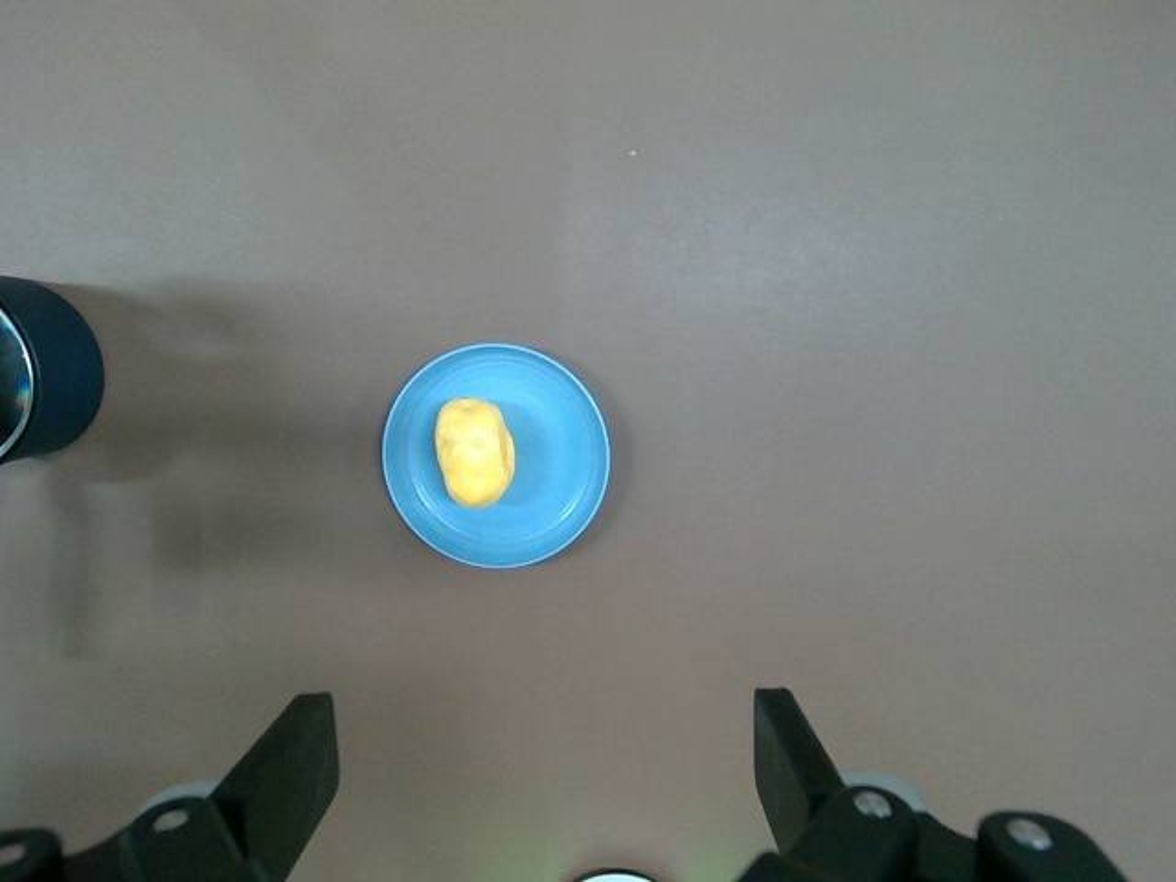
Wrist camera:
**Which of the yellow potato or the plate at (x=548, y=506) would need the larger backdrop to be photographed in full?**
the plate

**Centered and lined up on top of the yellow potato, would the plate at (x=548, y=506) extend past both ends of it?**
yes

